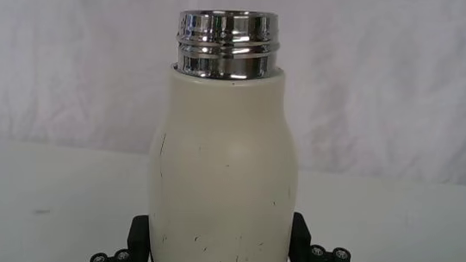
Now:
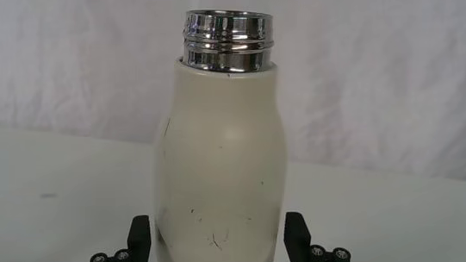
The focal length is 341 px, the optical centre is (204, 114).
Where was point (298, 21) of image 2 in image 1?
[299, 24]
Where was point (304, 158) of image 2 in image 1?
[309, 165]
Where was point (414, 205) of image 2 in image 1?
[427, 215]
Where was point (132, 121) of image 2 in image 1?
[130, 131]
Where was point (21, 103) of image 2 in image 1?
[16, 114]
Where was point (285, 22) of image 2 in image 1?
[286, 26]
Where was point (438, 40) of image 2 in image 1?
[446, 41]
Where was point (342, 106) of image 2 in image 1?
[347, 111]
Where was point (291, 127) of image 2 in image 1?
[295, 134]
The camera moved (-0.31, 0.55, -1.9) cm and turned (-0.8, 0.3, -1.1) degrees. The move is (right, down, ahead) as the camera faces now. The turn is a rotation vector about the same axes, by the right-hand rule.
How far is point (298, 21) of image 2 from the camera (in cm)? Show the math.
In image 1: (299, 24)
Lens distortion: small
Corrected for the turn = (299, 24) rotated by (0.8, -0.3, 1.1) degrees = (299, 21)
Disparity in x = 299 - 298 = 1 px, too small to triangulate
Depth by eye ≈ 49.9 cm
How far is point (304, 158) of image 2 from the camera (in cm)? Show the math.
In image 1: (309, 165)
Lens distortion: small
Corrected for the turn = (309, 165) rotated by (0.8, -0.3, 1.1) degrees = (306, 162)
Disparity in y = 162 - 158 = 4 px, too small to triangulate
Depth by eye ≈ 56.5 cm
